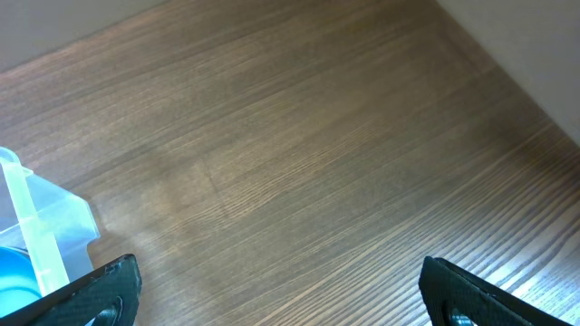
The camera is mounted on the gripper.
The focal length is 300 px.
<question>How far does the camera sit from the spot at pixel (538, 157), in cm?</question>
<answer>41.9cm</answer>
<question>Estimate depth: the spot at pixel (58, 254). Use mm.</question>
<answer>255mm</answer>
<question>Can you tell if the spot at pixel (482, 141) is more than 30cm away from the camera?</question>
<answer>yes</answer>
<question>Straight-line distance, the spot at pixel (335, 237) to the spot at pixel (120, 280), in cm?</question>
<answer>31.6cm</answer>
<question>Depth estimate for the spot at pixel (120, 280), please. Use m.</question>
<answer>0.083m</answer>
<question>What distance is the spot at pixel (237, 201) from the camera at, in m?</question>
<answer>0.384m</answer>
